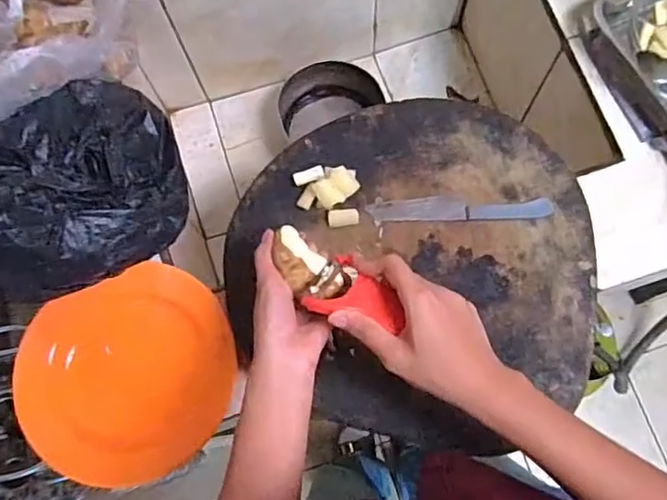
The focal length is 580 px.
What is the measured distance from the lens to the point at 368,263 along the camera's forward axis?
1.485 feet

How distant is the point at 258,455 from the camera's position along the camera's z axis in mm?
413

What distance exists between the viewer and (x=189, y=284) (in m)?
0.617

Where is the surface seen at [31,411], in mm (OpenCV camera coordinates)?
(-294, 158, 581)

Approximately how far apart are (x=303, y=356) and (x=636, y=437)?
1.128 m

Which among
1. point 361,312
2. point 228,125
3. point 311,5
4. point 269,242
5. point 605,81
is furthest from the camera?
point 228,125

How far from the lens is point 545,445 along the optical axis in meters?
0.389

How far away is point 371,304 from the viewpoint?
44.9 cm

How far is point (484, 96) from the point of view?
0.986m

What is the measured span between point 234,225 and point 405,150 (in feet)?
0.642

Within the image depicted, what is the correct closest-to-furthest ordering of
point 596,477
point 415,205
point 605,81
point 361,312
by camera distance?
point 596,477
point 361,312
point 415,205
point 605,81

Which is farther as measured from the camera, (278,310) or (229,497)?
(278,310)

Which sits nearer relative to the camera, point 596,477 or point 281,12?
point 596,477

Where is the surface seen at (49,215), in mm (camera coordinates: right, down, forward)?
(-260, -32, 546)

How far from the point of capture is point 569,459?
0.384 meters

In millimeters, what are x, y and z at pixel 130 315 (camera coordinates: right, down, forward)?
(-211, 68, 618)

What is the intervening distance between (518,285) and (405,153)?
0.180 m

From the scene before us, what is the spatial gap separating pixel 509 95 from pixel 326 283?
61.5 centimetres

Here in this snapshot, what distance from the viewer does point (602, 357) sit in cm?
108.0

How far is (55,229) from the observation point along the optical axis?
54.9 centimetres

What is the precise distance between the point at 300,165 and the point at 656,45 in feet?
1.436

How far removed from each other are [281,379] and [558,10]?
1.887 ft

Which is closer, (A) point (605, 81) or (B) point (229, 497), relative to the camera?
(B) point (229, 497)
